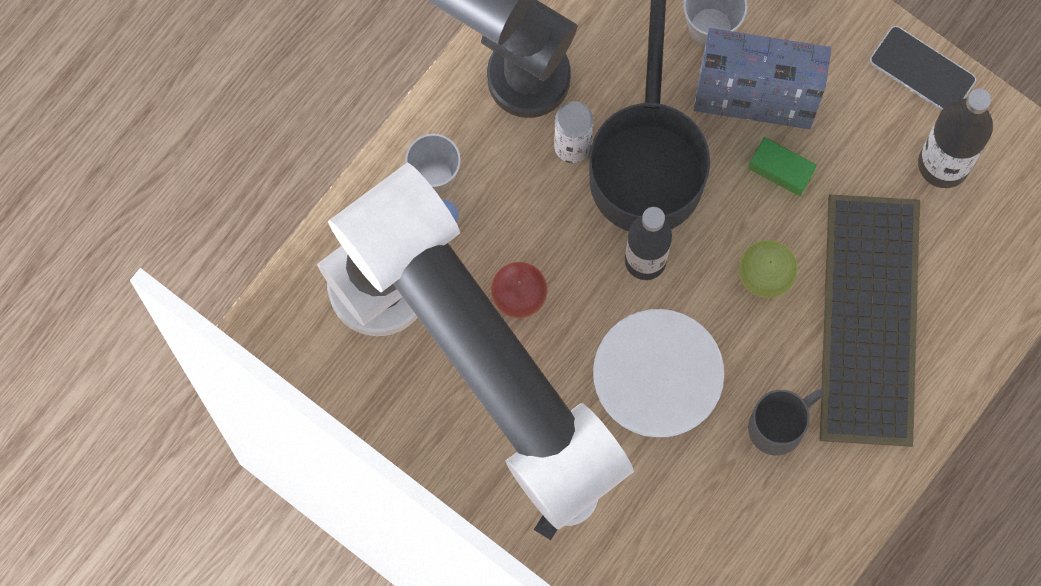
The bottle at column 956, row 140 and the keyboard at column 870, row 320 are 30 centimetres apart.
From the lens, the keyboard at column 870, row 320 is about 376 centimetres away.
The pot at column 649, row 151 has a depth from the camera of 382 centimetres.
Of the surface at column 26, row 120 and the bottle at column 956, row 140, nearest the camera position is the bottle at column 956, row 140.
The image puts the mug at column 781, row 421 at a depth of 373 centimetres.
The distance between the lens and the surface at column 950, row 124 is 362 centimetres.
